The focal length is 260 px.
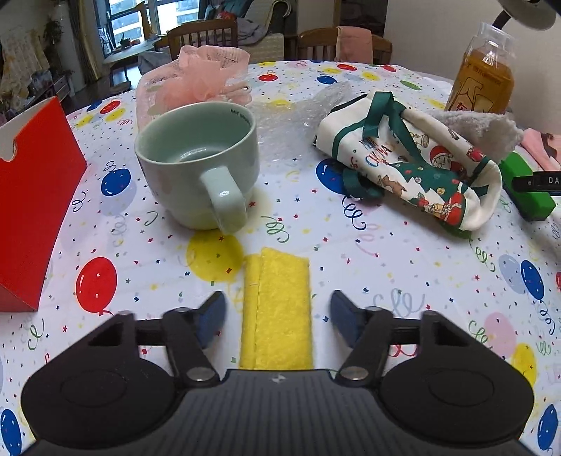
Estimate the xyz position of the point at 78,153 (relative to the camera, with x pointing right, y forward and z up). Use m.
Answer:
(-0.245, 0.241, 0.099)

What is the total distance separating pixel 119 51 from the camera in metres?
2.430

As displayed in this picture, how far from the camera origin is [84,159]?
260 millimetres

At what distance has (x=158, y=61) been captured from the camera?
1.779m

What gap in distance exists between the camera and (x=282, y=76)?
16.53 inches

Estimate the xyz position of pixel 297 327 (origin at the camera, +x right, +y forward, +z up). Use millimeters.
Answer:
(11, 139, -51)

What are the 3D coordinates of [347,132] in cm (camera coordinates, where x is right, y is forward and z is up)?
(6.3, 22.0, 9.2)

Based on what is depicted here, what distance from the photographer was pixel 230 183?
0.461ft

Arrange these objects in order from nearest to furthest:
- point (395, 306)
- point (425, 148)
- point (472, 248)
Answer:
point (395, 306)
point (472, 248)
point (425, 148)

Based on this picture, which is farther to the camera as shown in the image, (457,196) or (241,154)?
(457,196)

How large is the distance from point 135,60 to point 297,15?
6.936ft

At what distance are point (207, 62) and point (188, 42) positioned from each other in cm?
157.7

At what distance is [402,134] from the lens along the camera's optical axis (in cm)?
22.3

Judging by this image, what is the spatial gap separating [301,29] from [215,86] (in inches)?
74.78

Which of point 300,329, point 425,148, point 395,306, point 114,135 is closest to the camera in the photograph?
point 300,329

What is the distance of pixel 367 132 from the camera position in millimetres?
228

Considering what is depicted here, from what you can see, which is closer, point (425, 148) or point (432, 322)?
point (432, 322)

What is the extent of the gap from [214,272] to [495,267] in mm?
241

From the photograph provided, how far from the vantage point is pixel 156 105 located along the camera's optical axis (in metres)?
0.225

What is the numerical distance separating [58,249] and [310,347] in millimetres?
242

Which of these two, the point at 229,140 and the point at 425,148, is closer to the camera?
the point at 229,140

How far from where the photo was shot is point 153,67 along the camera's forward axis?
1.790m

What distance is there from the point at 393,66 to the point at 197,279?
66.1 cm
